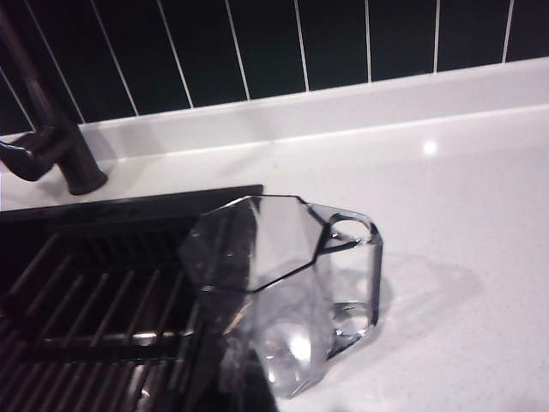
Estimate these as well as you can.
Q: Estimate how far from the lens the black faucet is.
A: That's 442 millimeters.
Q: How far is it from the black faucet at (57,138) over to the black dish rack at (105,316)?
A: ~206 millimeters
